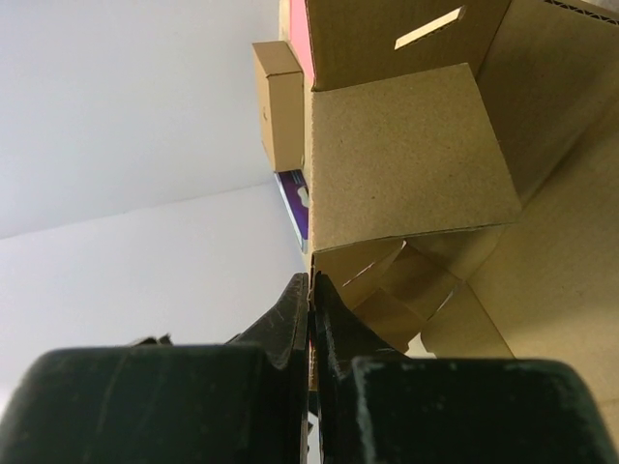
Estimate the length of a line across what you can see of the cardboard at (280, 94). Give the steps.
True size ≈ 19.7 cm
Endpoints: (276, 41), (288, 170)
Size in pixels = √((288 − 276)² + (170 − 41)²) = 130 px
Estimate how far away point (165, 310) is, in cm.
85.8
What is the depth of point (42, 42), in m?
0.51
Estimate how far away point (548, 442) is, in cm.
2.9
